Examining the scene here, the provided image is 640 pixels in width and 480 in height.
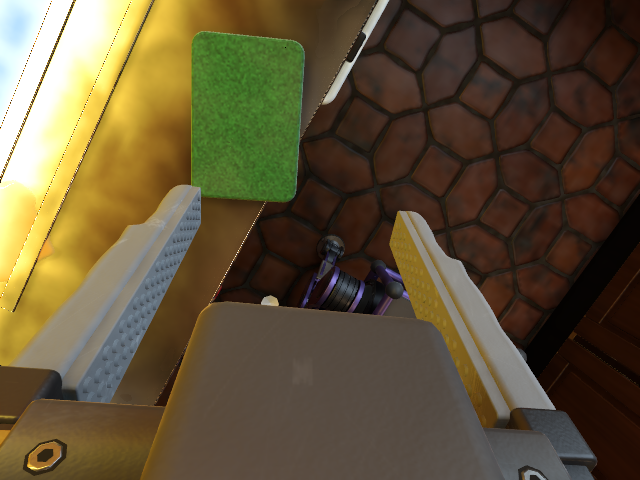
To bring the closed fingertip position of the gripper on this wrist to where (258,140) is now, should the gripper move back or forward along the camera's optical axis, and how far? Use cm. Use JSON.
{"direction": "forward", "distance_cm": 7.3}

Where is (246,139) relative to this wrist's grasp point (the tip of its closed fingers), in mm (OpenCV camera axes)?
(-36, -51, 72)

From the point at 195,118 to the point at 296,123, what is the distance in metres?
0.06

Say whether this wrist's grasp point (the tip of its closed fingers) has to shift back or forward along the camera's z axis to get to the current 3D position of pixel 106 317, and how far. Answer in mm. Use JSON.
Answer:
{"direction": "back", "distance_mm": 79}

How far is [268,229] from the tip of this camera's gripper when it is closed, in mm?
1127

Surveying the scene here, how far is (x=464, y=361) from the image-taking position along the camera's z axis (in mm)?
97

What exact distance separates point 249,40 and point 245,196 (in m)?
0.09

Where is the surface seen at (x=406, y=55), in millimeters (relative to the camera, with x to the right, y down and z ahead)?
(258, -550, 1188)

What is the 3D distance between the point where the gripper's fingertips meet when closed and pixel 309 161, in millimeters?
1099

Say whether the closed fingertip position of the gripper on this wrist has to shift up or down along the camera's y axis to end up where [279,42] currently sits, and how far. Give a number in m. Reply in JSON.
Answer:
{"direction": "up", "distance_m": 0.104}

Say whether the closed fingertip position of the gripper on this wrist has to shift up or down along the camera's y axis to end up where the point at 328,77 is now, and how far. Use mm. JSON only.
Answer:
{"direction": "up", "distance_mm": 99}

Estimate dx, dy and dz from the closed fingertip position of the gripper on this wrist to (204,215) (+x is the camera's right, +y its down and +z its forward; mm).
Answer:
(-73, -7, 113)

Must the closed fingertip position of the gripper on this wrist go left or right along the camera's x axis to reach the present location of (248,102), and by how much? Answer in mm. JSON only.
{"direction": "left", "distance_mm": 34}

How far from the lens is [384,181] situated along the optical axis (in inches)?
50.17

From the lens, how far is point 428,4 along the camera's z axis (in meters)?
1.16

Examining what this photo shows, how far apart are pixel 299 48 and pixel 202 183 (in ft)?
0.32

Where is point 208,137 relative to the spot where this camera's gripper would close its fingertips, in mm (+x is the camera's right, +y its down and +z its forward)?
(-58, -52, 70)

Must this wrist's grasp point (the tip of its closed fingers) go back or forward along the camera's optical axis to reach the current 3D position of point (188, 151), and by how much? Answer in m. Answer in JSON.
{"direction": "forward", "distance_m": 0.102}

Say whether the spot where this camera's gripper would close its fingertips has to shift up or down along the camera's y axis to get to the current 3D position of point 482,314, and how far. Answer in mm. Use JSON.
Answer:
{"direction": "down", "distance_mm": 30}

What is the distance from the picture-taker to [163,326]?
11.77 inches
